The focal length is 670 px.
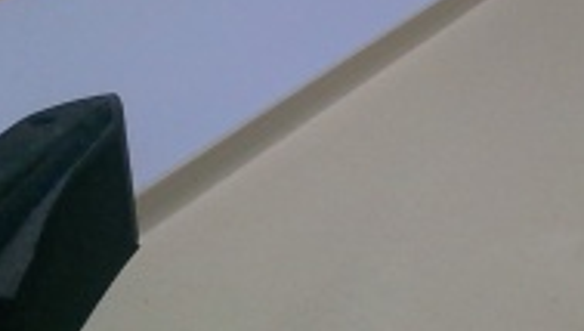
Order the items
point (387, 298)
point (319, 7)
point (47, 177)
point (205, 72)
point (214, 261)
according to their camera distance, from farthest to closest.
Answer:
1. point (319, 7)
2. point (205, 72)
3. point (214, 261)
4. point (387, 298)
5. point (47, 177)

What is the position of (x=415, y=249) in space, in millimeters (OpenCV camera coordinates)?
(43, 28, 230)

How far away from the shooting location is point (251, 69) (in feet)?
1.09

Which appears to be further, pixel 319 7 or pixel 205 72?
pixel 319 7

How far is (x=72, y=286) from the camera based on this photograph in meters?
0.08

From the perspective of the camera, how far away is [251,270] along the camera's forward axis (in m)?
0.23

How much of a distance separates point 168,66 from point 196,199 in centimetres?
10.6

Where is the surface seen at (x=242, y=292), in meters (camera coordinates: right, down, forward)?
(-0.015, 0.041, 0.229)

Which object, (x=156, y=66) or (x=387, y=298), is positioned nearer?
(x=387, y=298)

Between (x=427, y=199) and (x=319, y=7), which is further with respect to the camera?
(x=319, y=7)

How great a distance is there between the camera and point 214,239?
0.25 m

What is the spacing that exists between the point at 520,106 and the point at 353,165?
0.257ft

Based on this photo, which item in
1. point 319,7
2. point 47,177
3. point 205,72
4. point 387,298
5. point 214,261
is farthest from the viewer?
point 319,7

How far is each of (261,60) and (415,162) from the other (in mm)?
111

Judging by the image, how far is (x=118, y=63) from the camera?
1.158ft

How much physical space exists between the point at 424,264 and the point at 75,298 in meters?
0.16

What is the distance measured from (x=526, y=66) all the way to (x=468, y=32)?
40mm

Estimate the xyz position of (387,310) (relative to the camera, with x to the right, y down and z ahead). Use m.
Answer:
(0.031, 0.045, 0.214)

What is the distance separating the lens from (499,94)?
28.6cm

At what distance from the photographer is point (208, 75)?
1.095ft

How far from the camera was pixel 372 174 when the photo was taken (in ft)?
0.85

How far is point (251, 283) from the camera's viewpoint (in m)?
0.23

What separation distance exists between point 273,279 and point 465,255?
0.212ft
